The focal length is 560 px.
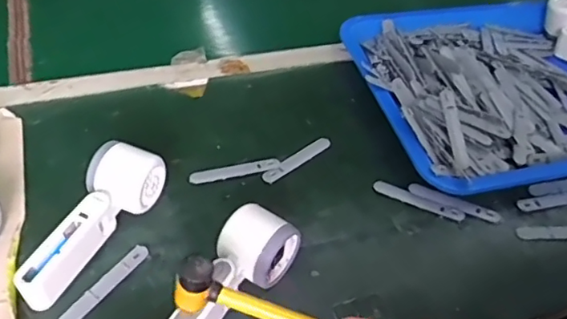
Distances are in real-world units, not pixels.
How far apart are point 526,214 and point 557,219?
3.5cm

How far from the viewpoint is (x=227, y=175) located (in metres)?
0.59

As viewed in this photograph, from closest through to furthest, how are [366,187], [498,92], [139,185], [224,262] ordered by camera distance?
[224,262] < [139,185] < [366,187] < [498,92]

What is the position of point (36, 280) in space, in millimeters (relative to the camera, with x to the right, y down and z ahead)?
(-198, 98, 457)

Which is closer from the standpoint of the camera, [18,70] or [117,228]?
[117,228]

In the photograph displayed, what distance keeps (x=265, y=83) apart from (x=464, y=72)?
9.61 inches

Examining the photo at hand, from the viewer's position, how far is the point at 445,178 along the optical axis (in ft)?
1.85

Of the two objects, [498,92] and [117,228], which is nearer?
[117,228]

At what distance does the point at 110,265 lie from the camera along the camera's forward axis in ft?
1.65

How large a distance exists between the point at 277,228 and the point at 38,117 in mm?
326

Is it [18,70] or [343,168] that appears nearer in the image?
[343,168]

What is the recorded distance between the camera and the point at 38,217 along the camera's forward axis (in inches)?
21.37

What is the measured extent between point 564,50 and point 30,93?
2.331 feet

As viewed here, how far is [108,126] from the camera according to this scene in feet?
2.11

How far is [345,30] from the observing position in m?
0.74

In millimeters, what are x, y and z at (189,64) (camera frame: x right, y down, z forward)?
(-121, -122, 729)

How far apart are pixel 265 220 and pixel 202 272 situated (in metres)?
0.12

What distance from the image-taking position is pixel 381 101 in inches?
25.75

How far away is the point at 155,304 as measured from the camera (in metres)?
0.48

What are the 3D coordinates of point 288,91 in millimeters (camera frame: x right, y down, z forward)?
(6, -84, 702)

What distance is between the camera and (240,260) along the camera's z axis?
0.47 metres

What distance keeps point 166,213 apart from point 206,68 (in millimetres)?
241

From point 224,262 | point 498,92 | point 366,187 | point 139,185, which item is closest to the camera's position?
point 224,262
